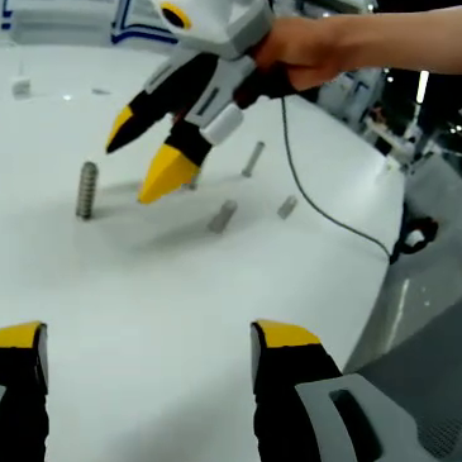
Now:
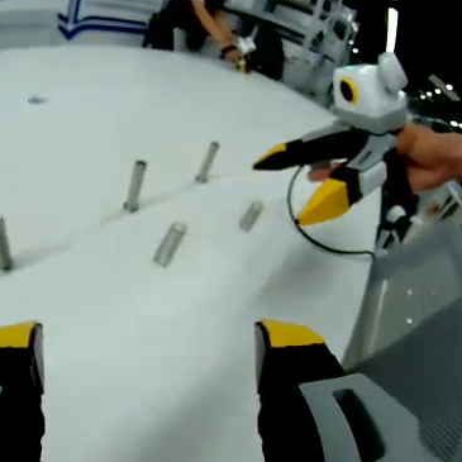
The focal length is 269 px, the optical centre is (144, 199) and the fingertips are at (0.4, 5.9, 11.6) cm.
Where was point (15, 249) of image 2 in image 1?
[93, 204]
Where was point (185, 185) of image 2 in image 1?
[234, 176]
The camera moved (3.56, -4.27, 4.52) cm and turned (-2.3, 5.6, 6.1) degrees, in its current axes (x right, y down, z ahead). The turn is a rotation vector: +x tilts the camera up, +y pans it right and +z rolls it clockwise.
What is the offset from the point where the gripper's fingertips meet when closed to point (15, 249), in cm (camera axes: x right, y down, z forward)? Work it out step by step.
Match in image 1: (93, 204)
Lens distortion: too large to triangulate
Estimated depth ~ 21.2 cm
Right of the camera ~ -11.2 cm
Down from the camera ~ 4.4 cm
From the fingertips = (right, down, depth) - fingertips = (-11.2, 4.4, 21.2) - (0.4, 5.9, 11.6) = (-11.6, -1.5, 9.6) cm
Would closing now pinch that exact spot? no
